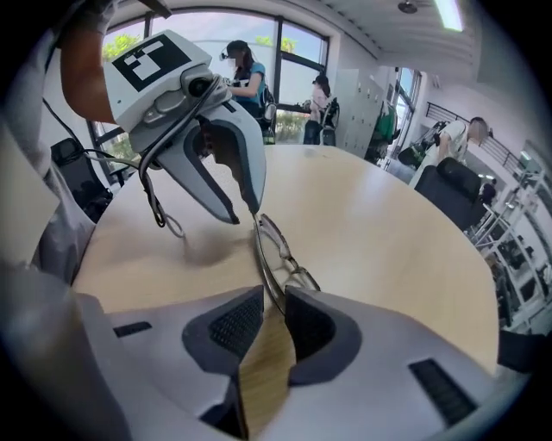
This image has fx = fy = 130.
Find the depth of the surface at 317,107.
132.4 cm
Find the depth of the surface at 242,121.
10.7 cm
Find the depth of the surface at 386,219.
22.5 cm
Find the depth of the surface at 174,214.
19.6 cm
Find the depth of the surface at 393,252.
16.5 cm
Find the depth of the surface at 294,242.
17.0 cm
Range to the surface at 204,177?
9.8 cm
